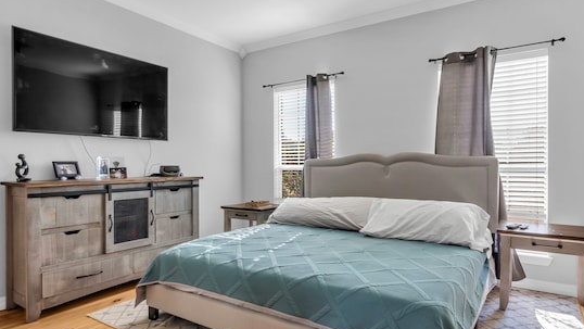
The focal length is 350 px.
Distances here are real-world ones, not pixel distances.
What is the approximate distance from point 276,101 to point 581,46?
10.7 ft

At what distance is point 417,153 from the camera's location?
11.3 ft

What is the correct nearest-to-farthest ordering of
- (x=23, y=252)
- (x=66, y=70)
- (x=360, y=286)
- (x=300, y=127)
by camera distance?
(x=360, y=286) → (x=23, y=252) → (x=66, y=70) → (x=300, y=127)

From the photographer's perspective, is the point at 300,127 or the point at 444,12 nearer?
the point at 444,12

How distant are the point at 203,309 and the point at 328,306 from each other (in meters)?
0.91

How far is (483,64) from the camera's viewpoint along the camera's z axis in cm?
326

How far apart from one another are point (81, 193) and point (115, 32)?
173 centimetres

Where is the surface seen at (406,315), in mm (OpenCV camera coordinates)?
(485, 640, 1493)

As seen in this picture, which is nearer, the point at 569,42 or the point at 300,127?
the point at 569,42

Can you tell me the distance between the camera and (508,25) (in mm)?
3269

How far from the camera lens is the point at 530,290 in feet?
10.4

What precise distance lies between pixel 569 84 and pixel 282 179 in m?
3.23

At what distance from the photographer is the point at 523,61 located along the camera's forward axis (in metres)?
3.23

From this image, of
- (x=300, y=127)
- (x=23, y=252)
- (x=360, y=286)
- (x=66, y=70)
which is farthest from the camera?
(x=300, y=127)

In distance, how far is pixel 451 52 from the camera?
3.53 m

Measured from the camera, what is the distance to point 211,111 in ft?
15.3

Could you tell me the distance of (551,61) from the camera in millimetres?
3091

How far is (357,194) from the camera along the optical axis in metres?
3.70

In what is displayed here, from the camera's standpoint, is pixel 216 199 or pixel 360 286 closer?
pixel 360 286

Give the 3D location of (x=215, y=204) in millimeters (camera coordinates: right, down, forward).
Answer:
(-1016, 535, 4710)

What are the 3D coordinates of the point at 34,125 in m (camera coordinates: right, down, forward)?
(-2.11, -0.32, 2.92)

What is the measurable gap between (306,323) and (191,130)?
318cm

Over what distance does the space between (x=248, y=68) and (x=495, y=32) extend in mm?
3109
